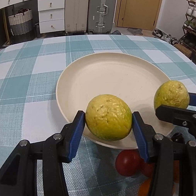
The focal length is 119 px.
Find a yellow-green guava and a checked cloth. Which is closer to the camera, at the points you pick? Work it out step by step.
Yellow-green guava: pixel (108, 117), depth ≈ 10.7 cm
Checked cloth: pixel (14, 81), depth ≈ 21.1 cm
Compare the depths: 10.7 < 21.1
Answer: yellow-green guava
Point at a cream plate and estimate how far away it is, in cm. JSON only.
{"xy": [111, 78], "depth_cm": 25.2}
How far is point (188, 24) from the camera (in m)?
1.41
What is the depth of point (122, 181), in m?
0.11
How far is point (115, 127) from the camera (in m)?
0.11
